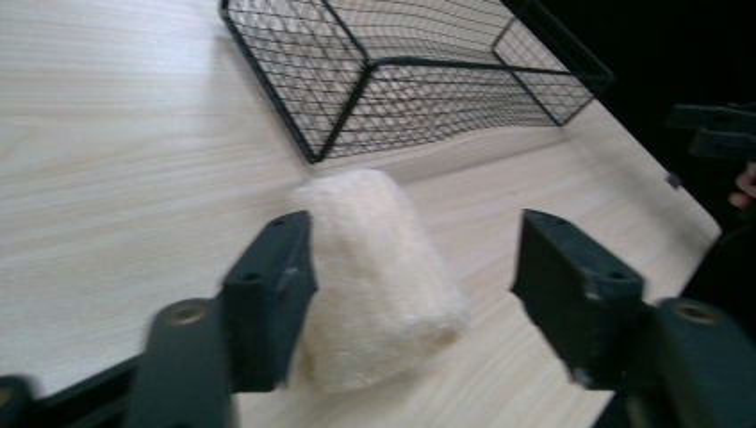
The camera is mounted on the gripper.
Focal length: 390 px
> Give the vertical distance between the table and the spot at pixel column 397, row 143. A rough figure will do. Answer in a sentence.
Its height is 0 millimetres.
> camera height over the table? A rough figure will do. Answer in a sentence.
It's 168 millimetres up.
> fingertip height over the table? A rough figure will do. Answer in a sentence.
The tips are 89 millimetres up.
